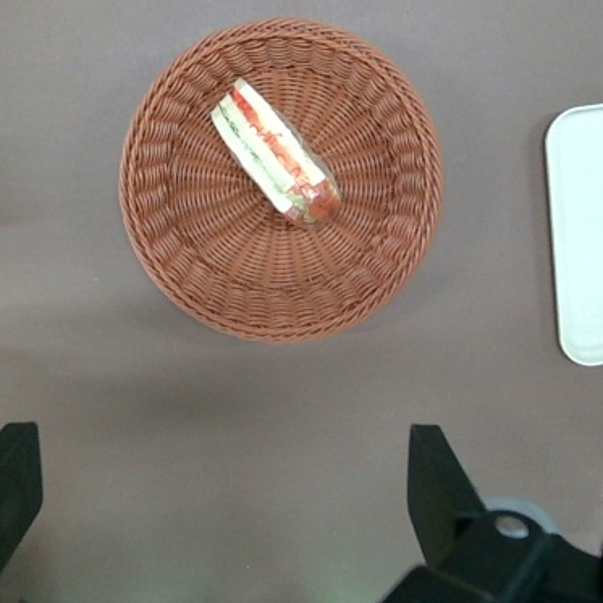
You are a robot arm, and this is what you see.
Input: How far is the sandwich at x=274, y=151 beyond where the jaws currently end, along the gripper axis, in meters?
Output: ~0.373 meters
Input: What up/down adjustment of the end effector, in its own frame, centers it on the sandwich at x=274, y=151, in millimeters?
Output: 60 millimeters up
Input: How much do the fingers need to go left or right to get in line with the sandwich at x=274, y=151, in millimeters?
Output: 13 millimeters to the right
